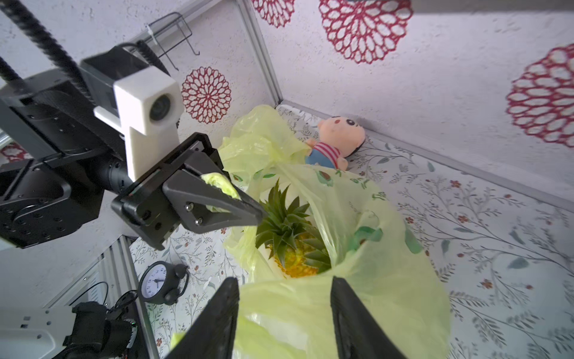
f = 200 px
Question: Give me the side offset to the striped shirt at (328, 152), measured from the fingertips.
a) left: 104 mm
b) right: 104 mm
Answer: b)

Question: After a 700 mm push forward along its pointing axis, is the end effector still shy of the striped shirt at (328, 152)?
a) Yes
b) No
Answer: b)

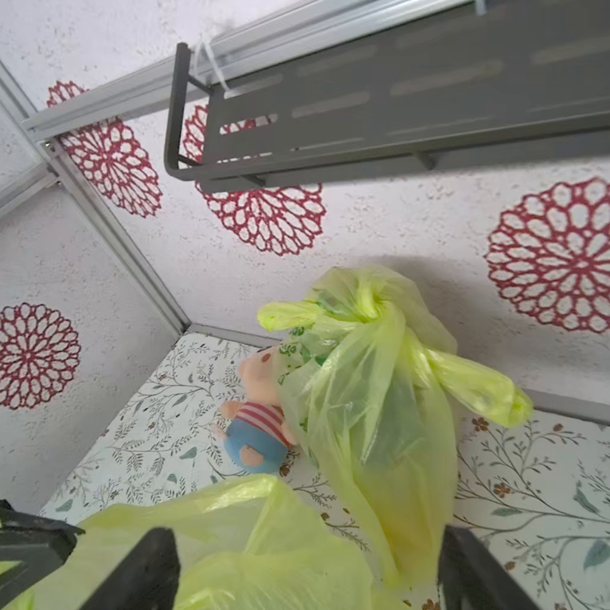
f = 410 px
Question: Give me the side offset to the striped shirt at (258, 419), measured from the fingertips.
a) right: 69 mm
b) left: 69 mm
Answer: b)

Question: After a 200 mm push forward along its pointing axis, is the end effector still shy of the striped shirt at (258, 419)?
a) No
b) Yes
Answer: b)

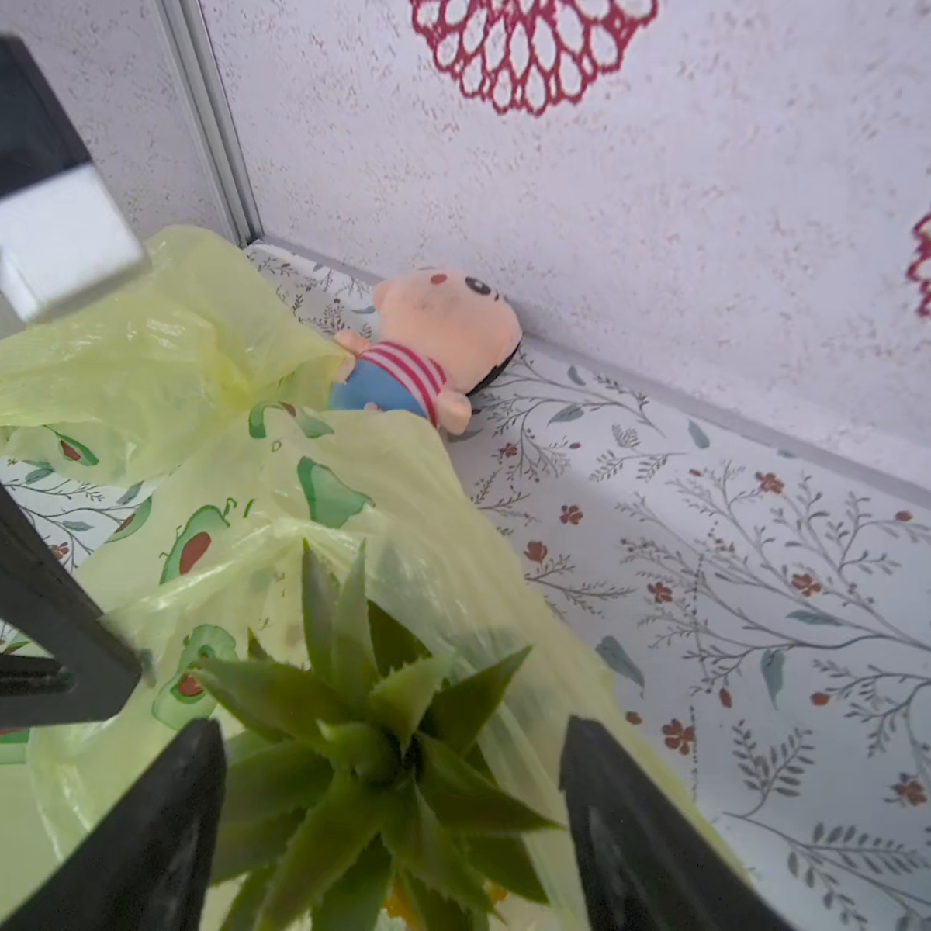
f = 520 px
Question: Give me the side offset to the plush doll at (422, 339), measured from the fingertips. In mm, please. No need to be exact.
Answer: Right: 18 mm.

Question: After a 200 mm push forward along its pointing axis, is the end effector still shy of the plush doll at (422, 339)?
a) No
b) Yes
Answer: b)

